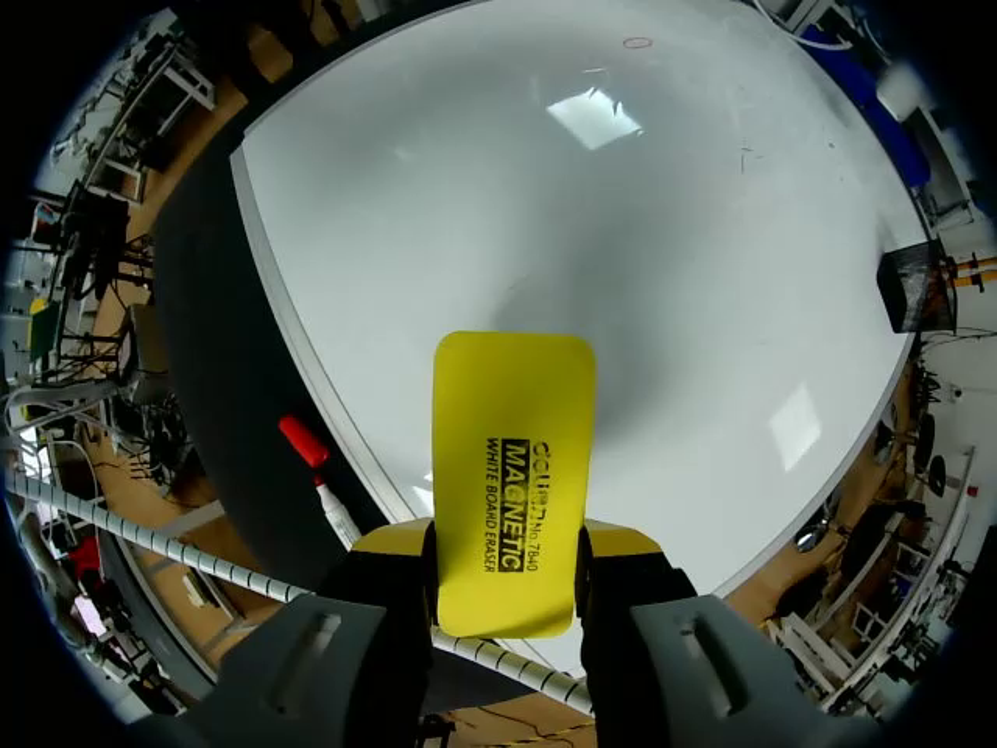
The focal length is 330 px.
(1) Between the yellow rectangular whiteboard eraser at <513, 469> and the red-capped marker at <313, 455>, which is nearer the lens?
Solution: The yellow rectangular whiteboard eraser
(2) narrower than 3 in, the yellow rectangular whiteboard eraser at <513, 469>?
Solution: Yep
